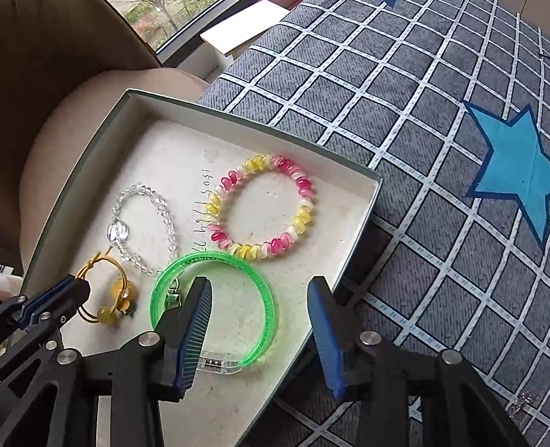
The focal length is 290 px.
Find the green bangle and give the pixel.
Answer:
(215, 305)

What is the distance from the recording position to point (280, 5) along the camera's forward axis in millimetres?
978

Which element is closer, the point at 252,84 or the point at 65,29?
the point at 252,84

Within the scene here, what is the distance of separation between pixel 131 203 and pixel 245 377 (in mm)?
152

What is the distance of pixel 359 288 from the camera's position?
16.6cm

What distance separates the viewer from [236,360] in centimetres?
16.2

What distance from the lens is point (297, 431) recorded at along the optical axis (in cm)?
14.6

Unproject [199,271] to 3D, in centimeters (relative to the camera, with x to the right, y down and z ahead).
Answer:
(-4.9, 3.2, 17.9)

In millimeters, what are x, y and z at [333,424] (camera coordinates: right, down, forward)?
(39, 126, 144)

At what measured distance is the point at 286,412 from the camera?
15.1cm

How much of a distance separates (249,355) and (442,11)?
382mm

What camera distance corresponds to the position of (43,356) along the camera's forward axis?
0.205ft

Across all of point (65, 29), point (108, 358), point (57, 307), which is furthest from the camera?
point (65, 29)

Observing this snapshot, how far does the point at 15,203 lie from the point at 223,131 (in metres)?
0.566

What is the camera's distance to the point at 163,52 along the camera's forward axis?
0.797 metres

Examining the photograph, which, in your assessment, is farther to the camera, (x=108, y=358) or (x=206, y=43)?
(x=206, y=43)

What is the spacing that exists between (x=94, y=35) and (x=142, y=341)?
56.5 centimetres

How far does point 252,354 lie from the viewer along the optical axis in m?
0.153
